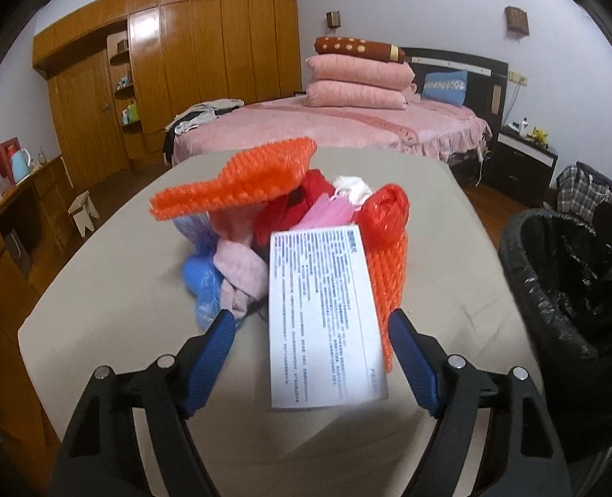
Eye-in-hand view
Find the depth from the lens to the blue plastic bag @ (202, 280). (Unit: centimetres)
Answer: Around 16.1 cm.
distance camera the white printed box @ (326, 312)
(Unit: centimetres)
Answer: Roughly 11.9 cm from the viewpoint.
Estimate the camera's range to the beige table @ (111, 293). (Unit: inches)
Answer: It's 7.7 in away.
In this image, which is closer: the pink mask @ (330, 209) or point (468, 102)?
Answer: Looks like the pink mask @ (330, 209).
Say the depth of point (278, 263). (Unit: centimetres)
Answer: Roughly 13.8 cm from the viewpoint.
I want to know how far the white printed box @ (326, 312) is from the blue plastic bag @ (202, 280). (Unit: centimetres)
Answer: My estimate is 9.4 cm.
